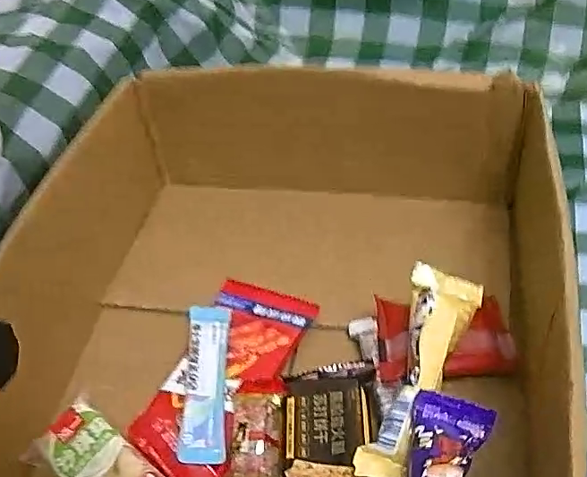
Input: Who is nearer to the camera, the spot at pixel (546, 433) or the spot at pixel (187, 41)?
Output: spot at pixel (546, 433)
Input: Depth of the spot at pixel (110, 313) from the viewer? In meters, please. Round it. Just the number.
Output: 0.42
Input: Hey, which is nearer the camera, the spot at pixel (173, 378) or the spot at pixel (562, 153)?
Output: spot at pixel (173, 378)
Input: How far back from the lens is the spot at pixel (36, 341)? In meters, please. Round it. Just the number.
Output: 0.35
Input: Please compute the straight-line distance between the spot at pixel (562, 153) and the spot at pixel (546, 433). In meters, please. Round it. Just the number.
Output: 0.35
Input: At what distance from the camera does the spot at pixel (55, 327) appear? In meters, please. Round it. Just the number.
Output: 0.37
